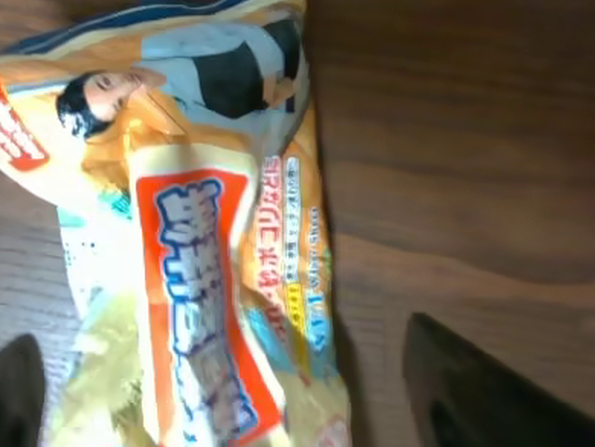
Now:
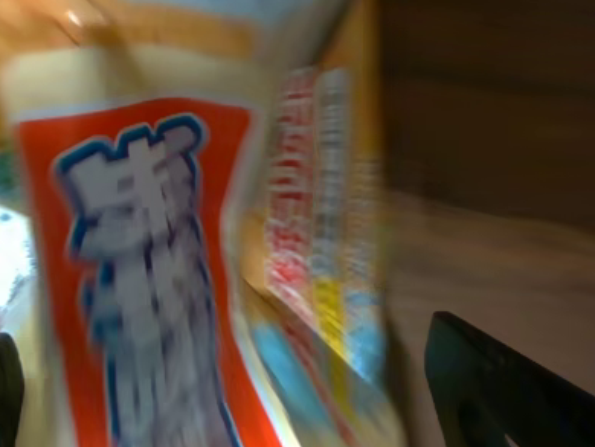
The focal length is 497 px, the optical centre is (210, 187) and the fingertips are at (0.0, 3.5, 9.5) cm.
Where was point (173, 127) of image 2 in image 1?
[207, 183]
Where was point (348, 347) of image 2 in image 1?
[311, 332]
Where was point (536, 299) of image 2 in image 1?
[437, 308]
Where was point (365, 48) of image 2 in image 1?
[308, 146]
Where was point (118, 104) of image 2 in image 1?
[184, 170]
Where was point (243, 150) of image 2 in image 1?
[242, 198]
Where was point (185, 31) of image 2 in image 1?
[216, 137]
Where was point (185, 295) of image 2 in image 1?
[212, 275]
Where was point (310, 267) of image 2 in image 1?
[284, 277]
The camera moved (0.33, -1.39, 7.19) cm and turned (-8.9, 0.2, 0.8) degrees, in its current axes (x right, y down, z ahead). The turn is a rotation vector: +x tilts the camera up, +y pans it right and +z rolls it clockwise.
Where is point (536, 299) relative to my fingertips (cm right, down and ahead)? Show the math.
Match in image 1: (437, 308)
Lens distortion: small
Corrected for the turn = (437, 308) rotated by (8.9, -0.2, -0.8) degrees = (430, 225)
Shift in x = 430 − 536 = -106 px
Pixels from centre = 430 − 210 = 220 px
Depth = (focal length × move right − pixels from centre × move ahead) ÷ shift = (497 × 0.33 − 220 × 7.19) ÷ (-106) = (164.01 − 1581.8) ÷ (-106) = -1417.79 ÷ (-106) = 13.4 cm
Right of the camera = (x − centre x) × depth ÷ focal length = (536 − 210) × 13.4 ÷ 497 = 8.8 cm
Down from the camera = (y − centre y) × depth ÷ focal length = (299 − 187) × 13.4 ÷ 497 = 3.0 cm
Offset = (right, down, depth) − fingertips = (8.8, 3.0, 13.4) − (0.0, 3.5, 9.5) = (8.8, -0.5, 3.9) cm
Between the fingers? no
